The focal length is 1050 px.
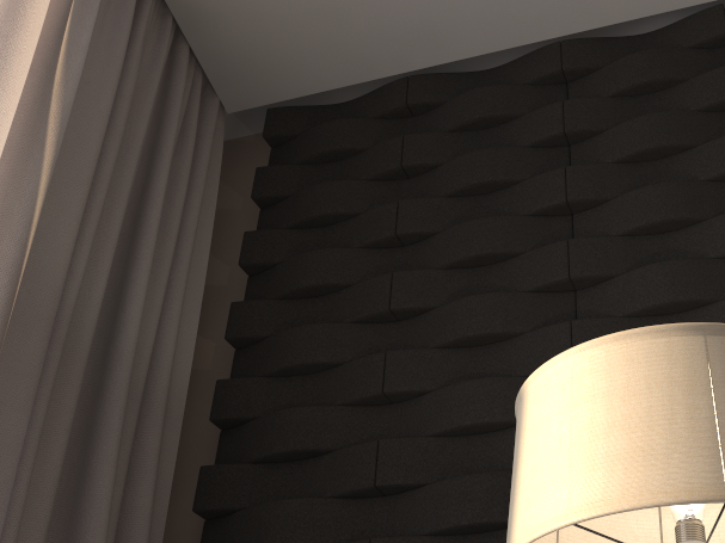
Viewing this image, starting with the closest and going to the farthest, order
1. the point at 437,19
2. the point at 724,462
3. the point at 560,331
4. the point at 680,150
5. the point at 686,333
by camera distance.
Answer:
the point at 724,462, the point at 686,333, the point at 560,331, the point at 680,150, the point at 437,19

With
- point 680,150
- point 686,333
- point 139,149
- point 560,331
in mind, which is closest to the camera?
point 686,333

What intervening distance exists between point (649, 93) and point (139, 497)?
1387 millimetres

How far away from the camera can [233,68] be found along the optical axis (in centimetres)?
272

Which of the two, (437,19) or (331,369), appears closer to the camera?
(331,369)

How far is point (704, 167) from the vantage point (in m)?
2.14

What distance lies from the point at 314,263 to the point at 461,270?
0.35 m

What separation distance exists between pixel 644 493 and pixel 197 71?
6.40ft

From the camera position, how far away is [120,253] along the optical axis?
2328 millimetres

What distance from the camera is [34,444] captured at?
1847 mm

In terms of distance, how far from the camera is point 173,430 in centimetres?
235

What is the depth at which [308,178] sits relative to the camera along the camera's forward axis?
2.64 meters

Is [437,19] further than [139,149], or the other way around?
[437,19]

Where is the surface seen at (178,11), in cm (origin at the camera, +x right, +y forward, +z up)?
(-43, 258, 62)

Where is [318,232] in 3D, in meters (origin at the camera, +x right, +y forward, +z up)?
(-0.10, 2.54, 0.09)

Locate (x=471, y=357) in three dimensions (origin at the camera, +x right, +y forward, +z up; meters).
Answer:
(0.22, 2.16, -0.18)

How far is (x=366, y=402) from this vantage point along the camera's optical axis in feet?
7.23

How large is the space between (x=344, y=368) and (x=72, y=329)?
1.77 ft

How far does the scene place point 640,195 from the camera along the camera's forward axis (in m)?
2.15

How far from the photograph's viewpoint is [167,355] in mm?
2350

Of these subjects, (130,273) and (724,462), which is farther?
(130,273)

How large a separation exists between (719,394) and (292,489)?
1.22m

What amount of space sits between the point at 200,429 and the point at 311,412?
337 mm
